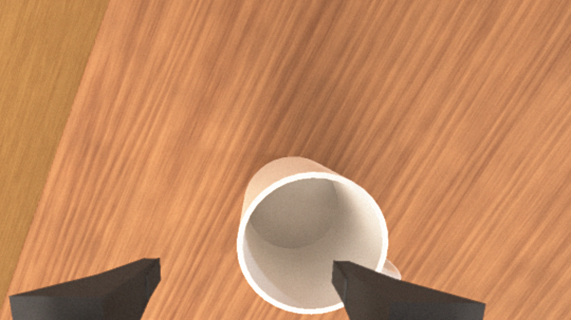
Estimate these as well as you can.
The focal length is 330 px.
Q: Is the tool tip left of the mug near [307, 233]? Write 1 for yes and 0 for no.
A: 1
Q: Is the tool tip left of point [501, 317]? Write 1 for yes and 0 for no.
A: 1
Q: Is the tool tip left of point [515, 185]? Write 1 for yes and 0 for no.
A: 1
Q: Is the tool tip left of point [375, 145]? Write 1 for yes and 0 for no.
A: 1
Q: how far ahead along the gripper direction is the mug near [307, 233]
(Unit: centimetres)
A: about 14.3 cm
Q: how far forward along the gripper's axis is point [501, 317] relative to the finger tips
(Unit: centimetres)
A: about 14.4 cm
